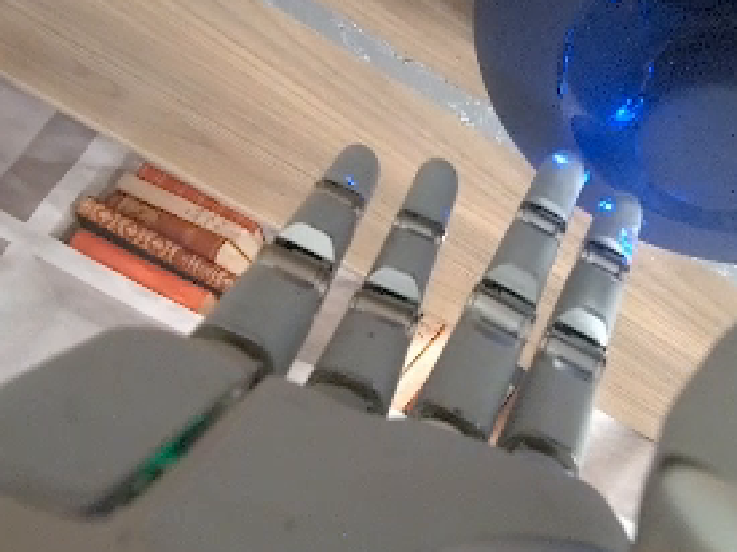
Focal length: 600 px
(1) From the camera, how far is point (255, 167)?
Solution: It's about 436mm away.
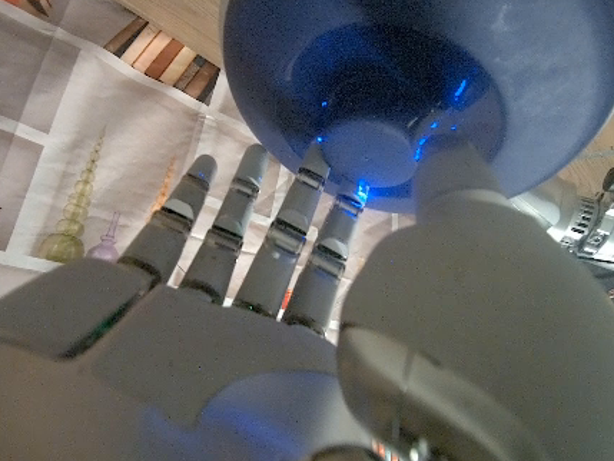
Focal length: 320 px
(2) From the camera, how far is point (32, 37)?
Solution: It's about 427mm away.
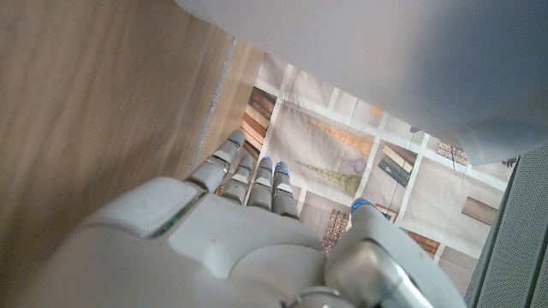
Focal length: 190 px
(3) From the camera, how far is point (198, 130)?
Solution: It's about 276mm away.
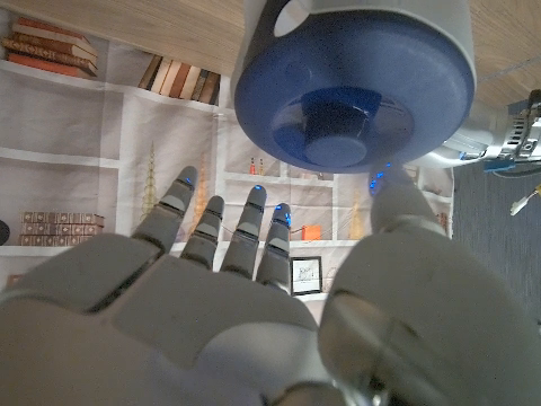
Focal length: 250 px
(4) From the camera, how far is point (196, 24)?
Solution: It's about 479mm away.
